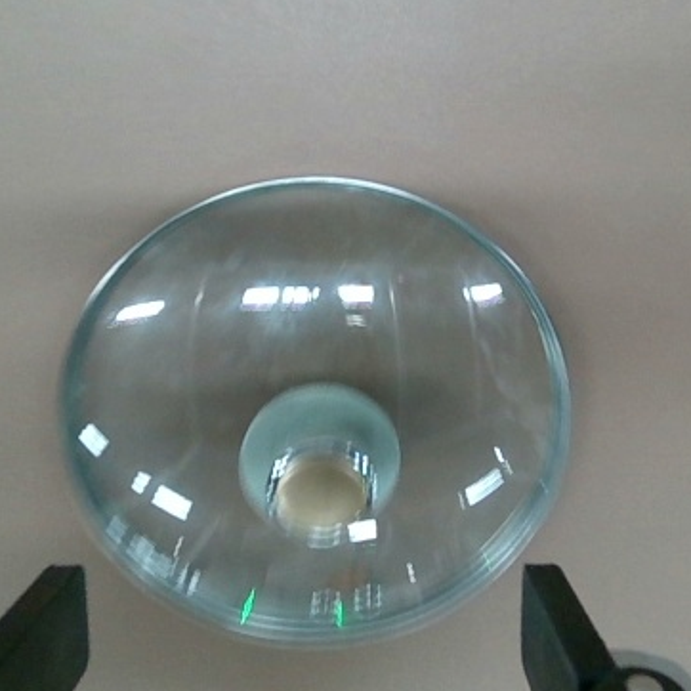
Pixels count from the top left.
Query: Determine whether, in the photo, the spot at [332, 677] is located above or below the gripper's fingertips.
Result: below
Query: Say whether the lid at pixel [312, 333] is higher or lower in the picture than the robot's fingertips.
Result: higher
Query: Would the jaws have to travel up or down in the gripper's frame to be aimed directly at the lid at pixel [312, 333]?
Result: up
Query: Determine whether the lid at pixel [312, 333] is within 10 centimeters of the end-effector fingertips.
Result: nope
